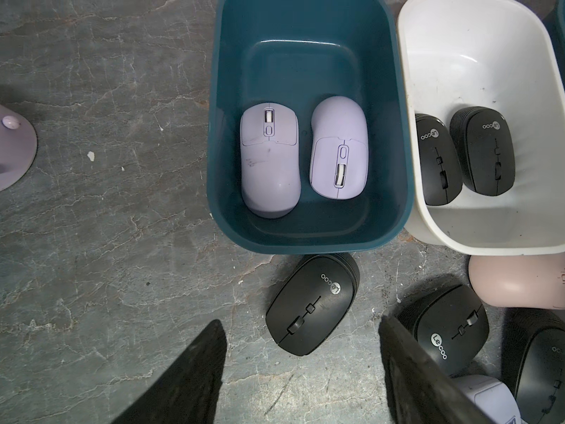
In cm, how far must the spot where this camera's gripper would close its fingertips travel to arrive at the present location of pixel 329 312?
11.8

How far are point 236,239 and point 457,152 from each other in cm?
25.0

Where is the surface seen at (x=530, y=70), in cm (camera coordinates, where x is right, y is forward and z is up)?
(26.6, 22.5, 14.2)

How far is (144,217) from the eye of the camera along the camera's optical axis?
248 millimetres

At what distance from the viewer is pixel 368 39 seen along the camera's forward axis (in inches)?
9.62

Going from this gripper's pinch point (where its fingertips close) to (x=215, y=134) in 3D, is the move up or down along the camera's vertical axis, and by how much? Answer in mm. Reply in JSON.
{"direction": "up", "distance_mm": 105}

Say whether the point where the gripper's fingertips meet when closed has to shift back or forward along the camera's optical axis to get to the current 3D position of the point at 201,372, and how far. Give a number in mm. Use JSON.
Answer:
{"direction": "back", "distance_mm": 22}

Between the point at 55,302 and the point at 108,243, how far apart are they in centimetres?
6.2

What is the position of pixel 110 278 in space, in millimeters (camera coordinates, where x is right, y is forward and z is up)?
(-158, 238, -58)

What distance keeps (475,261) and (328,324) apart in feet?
0.542

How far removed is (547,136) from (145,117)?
416 millimetres

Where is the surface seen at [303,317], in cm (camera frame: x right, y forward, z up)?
(1.9, 20.7, -8.5)

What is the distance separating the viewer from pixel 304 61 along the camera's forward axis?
0.272 meters

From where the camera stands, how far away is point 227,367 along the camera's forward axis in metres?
0.225

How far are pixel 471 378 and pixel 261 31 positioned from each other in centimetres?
39.3

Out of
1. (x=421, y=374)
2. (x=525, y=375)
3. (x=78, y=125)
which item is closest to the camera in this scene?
(x=421, y=374)

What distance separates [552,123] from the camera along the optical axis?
8.15 inches

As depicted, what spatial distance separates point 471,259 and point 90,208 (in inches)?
15.24

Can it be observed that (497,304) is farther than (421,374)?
Yes

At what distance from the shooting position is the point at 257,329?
9.06 inches

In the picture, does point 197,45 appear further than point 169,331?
Yes

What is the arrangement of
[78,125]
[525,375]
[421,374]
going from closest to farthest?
[421,374]
[525,375]
[78,125]

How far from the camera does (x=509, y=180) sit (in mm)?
231

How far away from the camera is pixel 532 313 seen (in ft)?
0.706

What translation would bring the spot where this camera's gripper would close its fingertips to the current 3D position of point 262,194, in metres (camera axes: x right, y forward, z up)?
(-0.027, 0.126, 0.062)

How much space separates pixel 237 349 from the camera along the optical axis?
0.746ft

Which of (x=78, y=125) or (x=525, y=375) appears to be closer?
(x=525, y=375)
